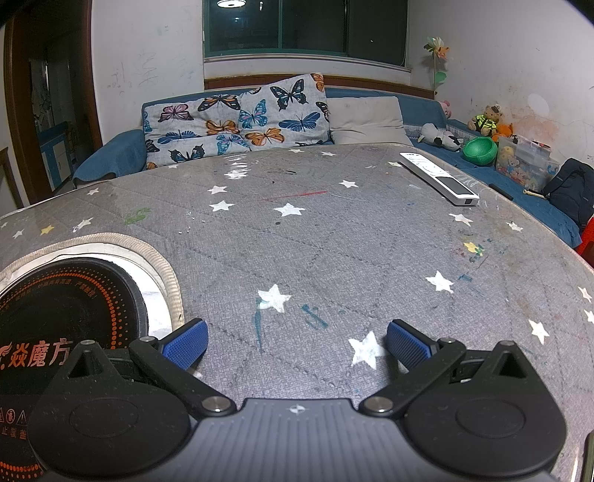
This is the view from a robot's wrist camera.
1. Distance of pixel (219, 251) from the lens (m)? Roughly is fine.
About 0.22m
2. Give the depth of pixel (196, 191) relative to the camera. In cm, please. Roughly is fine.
About 31cm
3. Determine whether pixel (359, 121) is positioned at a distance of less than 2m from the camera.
Yes
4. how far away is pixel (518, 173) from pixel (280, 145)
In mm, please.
About 1531mm
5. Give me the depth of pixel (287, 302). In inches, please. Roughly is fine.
About 7in
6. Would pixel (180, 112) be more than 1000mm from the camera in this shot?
Yes
